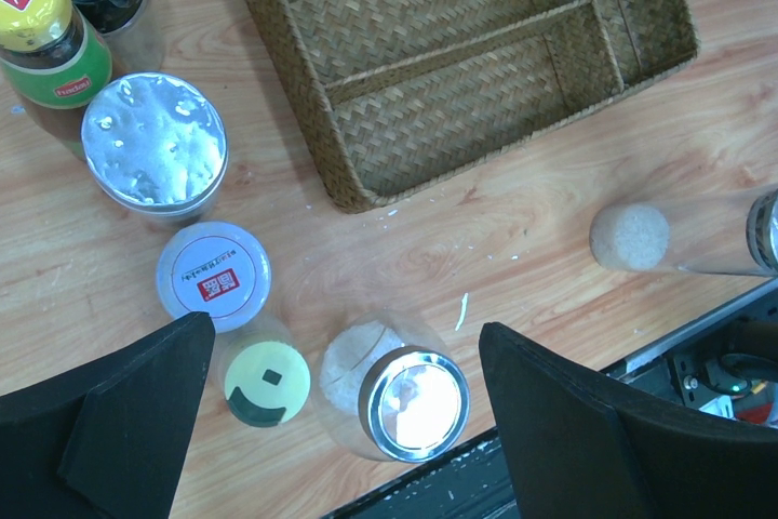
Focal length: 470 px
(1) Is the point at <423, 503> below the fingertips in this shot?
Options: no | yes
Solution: yes
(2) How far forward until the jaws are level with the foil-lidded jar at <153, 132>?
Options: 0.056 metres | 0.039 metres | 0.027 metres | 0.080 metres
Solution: 0.080 metres
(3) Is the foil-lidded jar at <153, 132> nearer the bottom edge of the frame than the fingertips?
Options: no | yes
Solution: no
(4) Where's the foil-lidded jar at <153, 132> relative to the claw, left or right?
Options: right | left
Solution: left
